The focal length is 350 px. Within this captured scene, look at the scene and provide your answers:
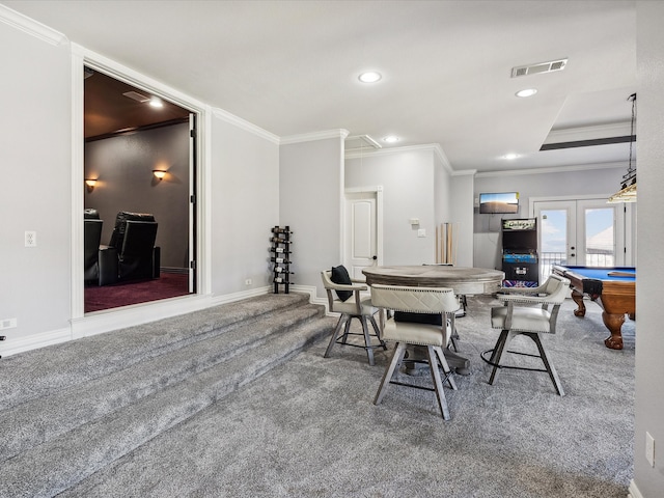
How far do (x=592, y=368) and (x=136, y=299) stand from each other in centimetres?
467

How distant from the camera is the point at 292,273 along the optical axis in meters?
5.26

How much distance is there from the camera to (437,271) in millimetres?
3293

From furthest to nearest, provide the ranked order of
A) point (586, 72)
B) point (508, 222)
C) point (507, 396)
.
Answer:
point (508, 222)
point (586, 72)
point (507, 396)

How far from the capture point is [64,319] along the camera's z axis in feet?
9.06

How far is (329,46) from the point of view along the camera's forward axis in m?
2.79

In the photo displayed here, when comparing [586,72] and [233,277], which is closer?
[586,72]

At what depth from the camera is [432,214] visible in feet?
18.5

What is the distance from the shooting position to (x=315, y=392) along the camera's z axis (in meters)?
2.71

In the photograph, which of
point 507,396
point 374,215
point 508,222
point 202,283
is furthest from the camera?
point 508,222

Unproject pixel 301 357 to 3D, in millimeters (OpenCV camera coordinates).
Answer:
(-313, 1109, 3543)

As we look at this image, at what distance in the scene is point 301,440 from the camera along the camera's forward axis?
6.79 ft

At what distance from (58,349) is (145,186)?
14.9ft

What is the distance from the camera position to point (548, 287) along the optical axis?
3.00 meters

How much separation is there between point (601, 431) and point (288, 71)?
143 inches

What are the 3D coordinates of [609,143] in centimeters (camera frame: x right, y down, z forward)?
(461, -175, 575)

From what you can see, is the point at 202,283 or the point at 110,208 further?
the point at 110,208

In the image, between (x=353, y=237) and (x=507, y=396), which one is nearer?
(x=507, y=396)

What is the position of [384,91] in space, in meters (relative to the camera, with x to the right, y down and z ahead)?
(0.55, -1.66, 3.65)

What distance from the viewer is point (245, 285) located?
15.7 feet

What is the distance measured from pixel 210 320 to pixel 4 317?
154cm

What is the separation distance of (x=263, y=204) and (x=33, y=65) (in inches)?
114

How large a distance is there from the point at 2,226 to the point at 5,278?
0.36 meters
